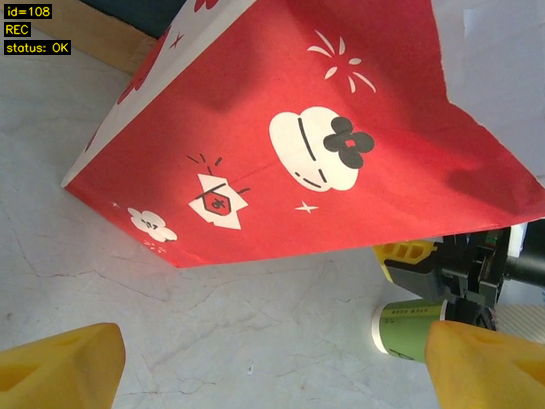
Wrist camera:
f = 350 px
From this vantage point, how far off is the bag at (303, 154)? Roughly 13.0 cm.
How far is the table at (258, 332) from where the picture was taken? 33.3 cm, roughly.
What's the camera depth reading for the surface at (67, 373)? The depth is 6.9 cm.
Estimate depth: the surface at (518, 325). Estimated at 71.2 cm.
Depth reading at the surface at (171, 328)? I'd estimate 28.0 cm.
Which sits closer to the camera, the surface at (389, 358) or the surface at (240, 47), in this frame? The closer one is the surface at (240, 47).
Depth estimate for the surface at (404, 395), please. I'd estimate 45.6 cm.
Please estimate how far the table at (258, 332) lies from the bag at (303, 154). 24.8 cm
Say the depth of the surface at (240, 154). Maybe 14.4 cm.
